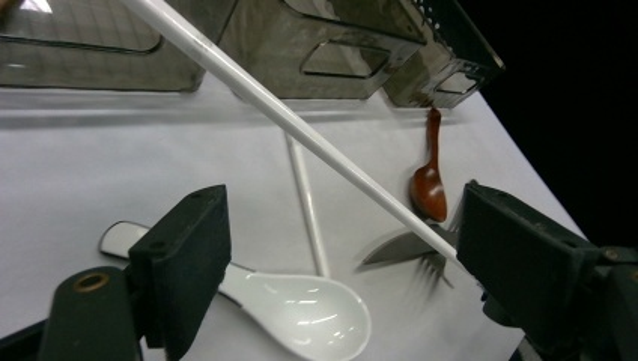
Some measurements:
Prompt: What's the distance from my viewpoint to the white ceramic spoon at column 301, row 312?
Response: 167 mm

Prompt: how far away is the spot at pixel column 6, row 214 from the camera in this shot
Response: 130 mm

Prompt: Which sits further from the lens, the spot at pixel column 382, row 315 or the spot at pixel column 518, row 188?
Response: The spot at pixel column 518, row 188

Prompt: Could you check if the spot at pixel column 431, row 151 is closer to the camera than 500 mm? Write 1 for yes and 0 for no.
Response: 1

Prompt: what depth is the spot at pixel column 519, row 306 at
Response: 77 mm

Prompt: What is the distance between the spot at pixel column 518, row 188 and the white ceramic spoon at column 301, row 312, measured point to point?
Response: 387 mm

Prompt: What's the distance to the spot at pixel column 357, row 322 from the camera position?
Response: 175 mm

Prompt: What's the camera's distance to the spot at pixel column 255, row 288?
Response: 159 mm

